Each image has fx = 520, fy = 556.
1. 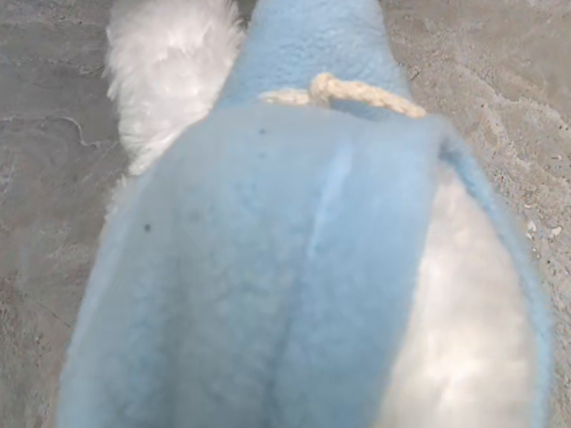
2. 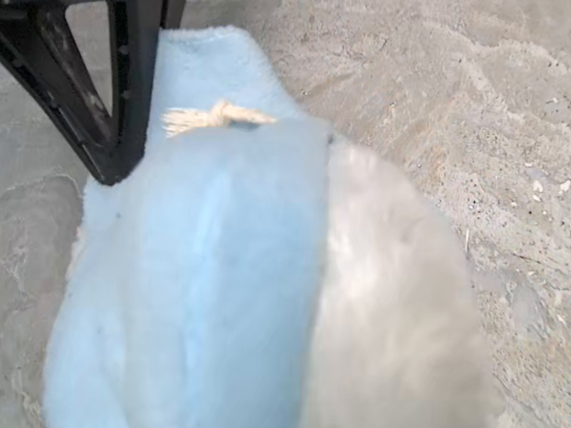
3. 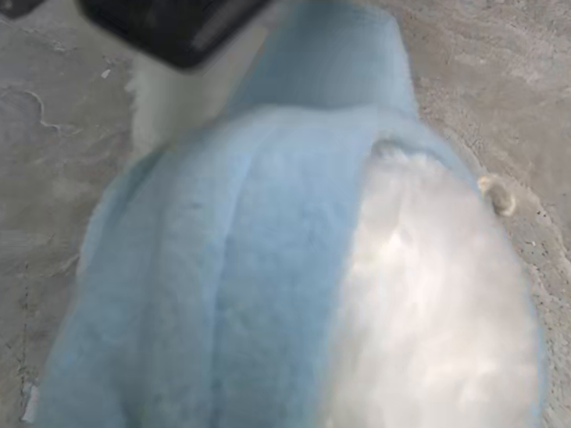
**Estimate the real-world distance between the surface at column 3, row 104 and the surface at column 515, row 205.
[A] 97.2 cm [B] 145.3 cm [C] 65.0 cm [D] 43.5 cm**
D

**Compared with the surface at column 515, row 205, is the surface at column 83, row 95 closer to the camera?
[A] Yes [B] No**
B

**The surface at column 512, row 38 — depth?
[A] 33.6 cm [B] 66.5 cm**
A

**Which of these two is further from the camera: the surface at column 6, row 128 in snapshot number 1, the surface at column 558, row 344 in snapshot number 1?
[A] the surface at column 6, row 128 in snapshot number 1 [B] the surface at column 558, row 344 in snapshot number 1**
A

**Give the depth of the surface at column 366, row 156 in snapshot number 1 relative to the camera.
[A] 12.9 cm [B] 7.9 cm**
B

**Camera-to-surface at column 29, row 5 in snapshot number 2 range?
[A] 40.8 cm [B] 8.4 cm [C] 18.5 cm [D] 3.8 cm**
C

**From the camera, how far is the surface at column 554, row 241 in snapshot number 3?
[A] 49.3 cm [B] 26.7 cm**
B

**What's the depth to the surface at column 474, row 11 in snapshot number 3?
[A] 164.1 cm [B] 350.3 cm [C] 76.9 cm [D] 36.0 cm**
D

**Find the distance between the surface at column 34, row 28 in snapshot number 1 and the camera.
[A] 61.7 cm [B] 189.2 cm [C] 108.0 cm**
A

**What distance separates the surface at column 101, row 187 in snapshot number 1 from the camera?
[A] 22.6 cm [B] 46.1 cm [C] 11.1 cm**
B

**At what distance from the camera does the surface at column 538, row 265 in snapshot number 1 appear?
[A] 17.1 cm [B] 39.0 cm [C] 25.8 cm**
C

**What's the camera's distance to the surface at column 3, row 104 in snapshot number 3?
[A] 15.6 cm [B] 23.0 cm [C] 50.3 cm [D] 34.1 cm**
C

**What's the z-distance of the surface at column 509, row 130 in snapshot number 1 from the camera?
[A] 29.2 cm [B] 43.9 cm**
A

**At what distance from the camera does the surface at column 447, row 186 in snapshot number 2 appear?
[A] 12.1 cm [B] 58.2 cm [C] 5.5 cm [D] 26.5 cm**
D

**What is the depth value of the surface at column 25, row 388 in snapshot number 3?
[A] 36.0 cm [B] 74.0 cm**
A

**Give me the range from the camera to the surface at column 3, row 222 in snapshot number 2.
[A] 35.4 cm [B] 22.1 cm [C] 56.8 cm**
C

